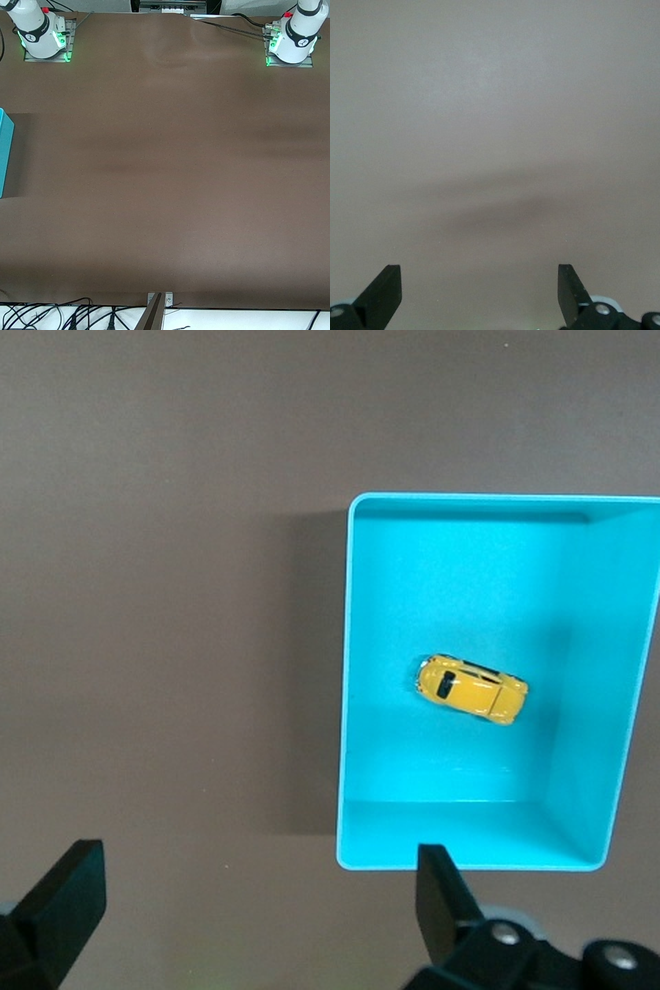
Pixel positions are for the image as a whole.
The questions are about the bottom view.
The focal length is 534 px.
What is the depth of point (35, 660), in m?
0.517
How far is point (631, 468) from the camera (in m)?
0.468
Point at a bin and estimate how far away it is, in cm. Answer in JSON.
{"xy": [475, 848], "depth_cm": 48.1}
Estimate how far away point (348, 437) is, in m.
0.464
